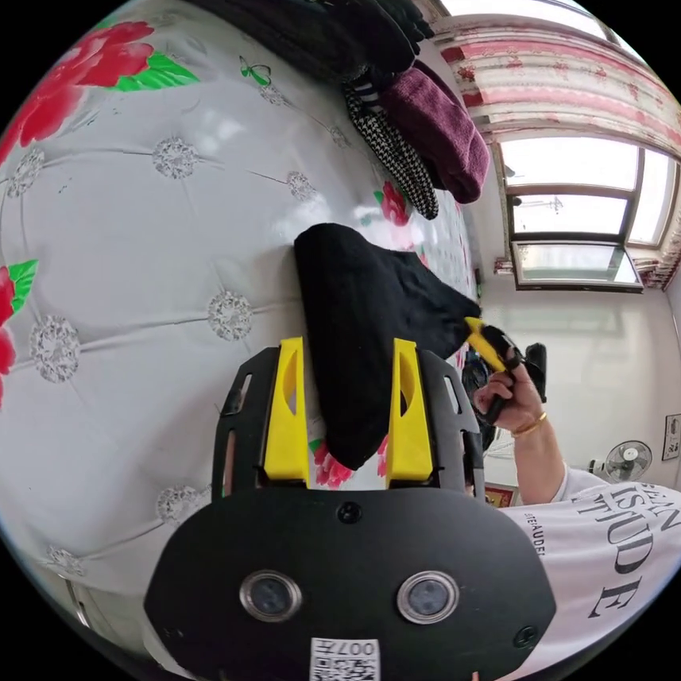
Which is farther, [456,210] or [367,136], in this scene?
[456,210]

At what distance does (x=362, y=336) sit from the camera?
20.0 cm

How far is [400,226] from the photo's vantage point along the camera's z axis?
0.430 metres

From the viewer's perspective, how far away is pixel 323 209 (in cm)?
24.1

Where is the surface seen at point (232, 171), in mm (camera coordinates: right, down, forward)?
(-95, -143, 146)

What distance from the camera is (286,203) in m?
0.196

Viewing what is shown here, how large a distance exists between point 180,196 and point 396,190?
17.87 inches

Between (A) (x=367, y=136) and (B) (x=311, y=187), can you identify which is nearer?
(B) (x=311, y=187)

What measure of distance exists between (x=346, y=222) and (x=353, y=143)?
170 millimetres

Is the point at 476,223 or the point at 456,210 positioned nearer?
the point at 456,210

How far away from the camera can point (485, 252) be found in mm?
2095

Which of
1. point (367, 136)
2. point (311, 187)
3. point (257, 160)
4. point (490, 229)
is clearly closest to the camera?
point (257, 160)

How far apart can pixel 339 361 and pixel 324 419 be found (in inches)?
3.20

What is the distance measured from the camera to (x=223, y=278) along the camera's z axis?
15.5 cm

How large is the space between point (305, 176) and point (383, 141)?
0.234 meters

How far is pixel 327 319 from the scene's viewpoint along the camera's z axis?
0.202m

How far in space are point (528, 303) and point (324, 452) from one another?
2941 mm

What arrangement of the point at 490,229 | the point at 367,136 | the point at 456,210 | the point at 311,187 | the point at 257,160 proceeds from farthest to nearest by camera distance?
1. the point at 490,229
2. the point at 456,210
3. the point at 367,136
4. the point at 311,187
5. the point at 257,160

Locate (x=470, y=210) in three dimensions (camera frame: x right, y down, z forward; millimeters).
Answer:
(1233, -1256, 1695)

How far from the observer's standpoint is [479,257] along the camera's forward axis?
7.158ft

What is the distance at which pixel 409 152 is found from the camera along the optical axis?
337 mm

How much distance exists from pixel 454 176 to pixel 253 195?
352 millimetres

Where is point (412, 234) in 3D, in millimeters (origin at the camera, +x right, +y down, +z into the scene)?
(174, -259, 492)
